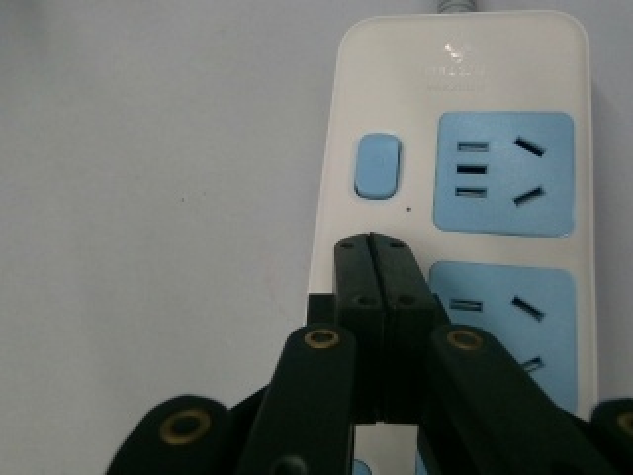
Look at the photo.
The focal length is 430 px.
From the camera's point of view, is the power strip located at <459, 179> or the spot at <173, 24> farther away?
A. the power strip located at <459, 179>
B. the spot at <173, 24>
B
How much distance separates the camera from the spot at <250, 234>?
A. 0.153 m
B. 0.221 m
A
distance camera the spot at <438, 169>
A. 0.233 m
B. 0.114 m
B
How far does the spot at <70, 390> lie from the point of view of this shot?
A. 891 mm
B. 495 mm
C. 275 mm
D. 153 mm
D
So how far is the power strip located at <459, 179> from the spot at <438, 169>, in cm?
0.6 cm
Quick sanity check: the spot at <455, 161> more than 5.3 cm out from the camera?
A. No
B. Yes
B
